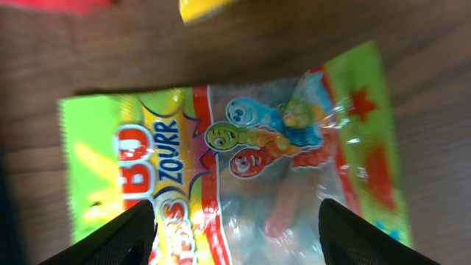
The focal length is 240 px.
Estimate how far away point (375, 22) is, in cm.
14.6
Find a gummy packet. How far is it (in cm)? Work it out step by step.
Location: (234, 154)
Endpoints: (69, 204), (394, 144)
Apparent size = sqrt((394 - 69)**2 + (204 - 144)**2) = 330 px
True size ~ 18.1 cm
Depth = focal length * true size / apparent size = 240 * 18.1 / 330 = 13.2 cm
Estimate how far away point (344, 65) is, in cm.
12.7
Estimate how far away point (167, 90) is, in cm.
14.6
